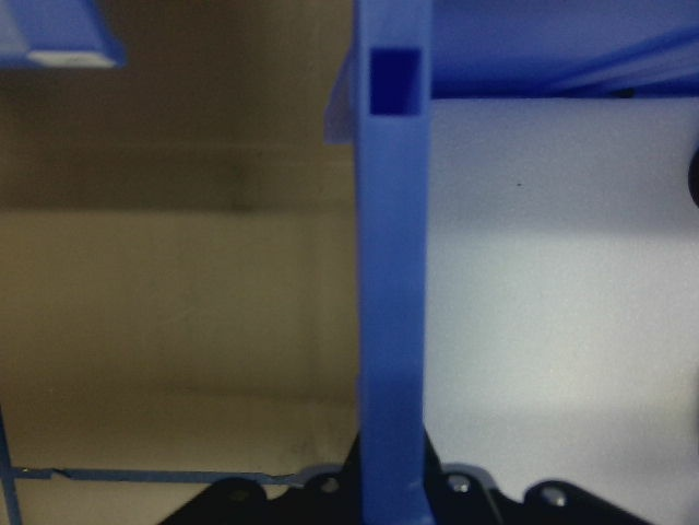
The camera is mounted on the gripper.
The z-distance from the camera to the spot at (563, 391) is 23 centimetres.
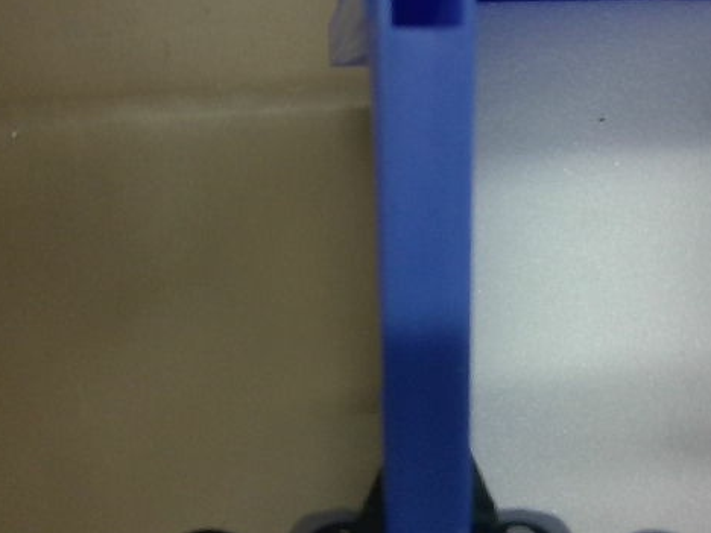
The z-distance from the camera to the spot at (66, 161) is 27 centimetres.
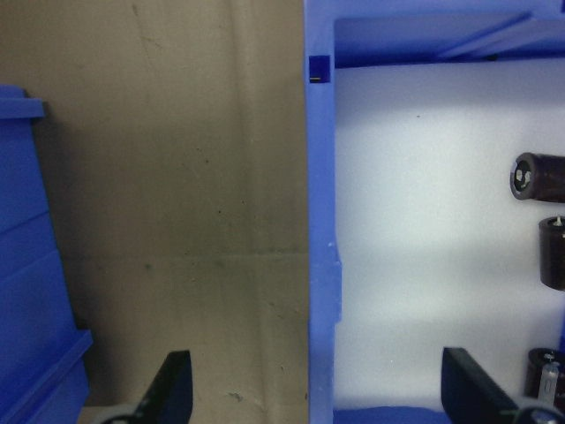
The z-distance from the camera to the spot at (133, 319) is 34 centimetres.
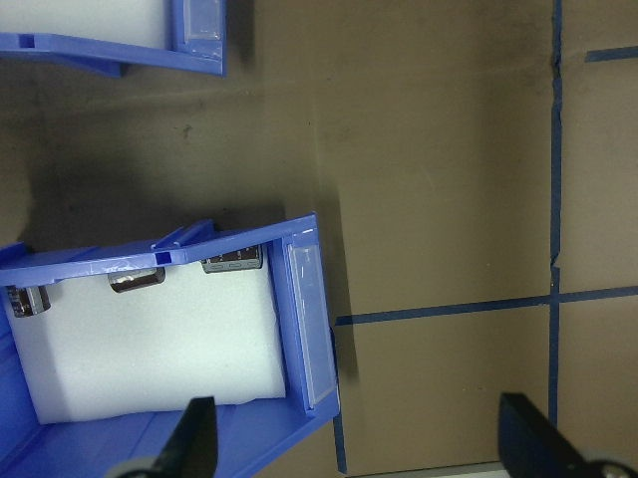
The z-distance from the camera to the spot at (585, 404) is 51 centimetres.
